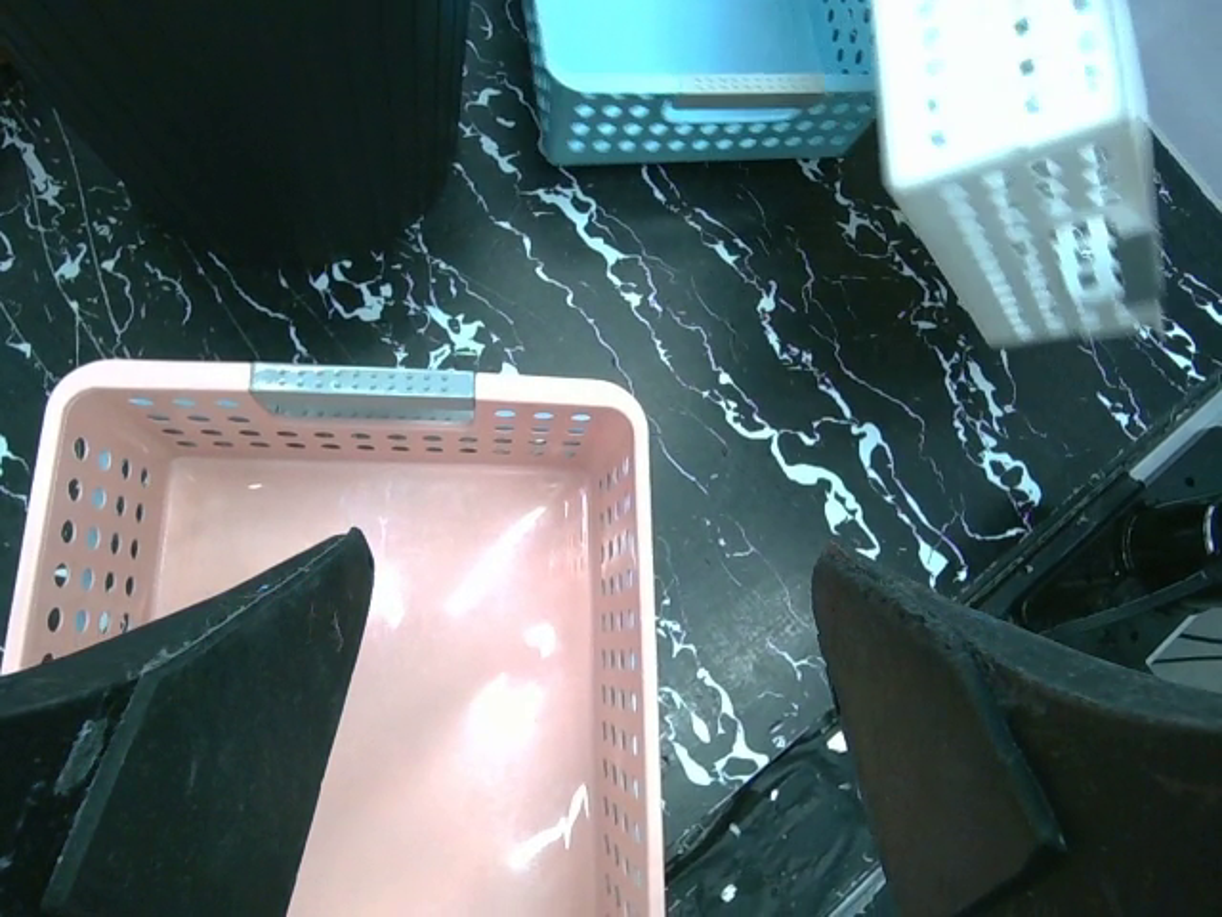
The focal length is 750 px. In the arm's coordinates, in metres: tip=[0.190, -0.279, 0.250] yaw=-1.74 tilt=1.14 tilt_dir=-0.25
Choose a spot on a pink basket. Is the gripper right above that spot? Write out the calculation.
Pink basket: at (459, 640)
Where the gripper would land: (514, 618)
Offset right in the image: about -0.024 m
Offset up in the image: about -0.010 m
Image right, in the arm's axes = (cos(yaw), sin(yaw)) = (cos(-1.74), sin(-1.74)) = (-0.168, -0.986)
Image up, in the arm's axes = (-sin(yaw), cos(yaw)) = (0.986, -0.168)
Move = offset right * image right + offset up * image up = -0.024 * (-0.168, -0.986) + (-0.010) * (0.986, -0.168) = (-0.006, 0.025) m
Target = tip + move = (0.190, -0.279) + (-0.006, 0.025) = (0.184, -0.254) m
Distance to move = sqrt((-0.006)^2 + 0.025^2) = 0.026 m
Lined up (within 0.02 m)? 0.026 >= 0.02, so no
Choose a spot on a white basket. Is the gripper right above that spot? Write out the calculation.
White basket: at (1022, 161)
Where the gripper would land: (514, 618)
Offset right in the image: about 0.165 m
Offset up in the image: about 0.155 m
Image right, in the arm's axes = (cos(yaw), sin(yaw)) = (cos(-1.74), sin(-1.74)) = (-0.168, -0.986)
Image up, in the arm's axes = (-sin(yaw), cos(yaw)) = (0.986, -0.168)
Move = offset right * image right + offset up * image up = 0.165 * (-0.168, -0.986) + 0.155 * (0.986, -0.168) = (0.125, -0.189) m
Target = tip + move = (0.190, -0.279) + (0.125, -0.189) = (0.315, -0.468) m
Distance to move = sqrt(0.125^2 + (-0.189)^2) = 0.227 m
Lined up (within 0.02 m)? 0.227 >= 0.02, so no
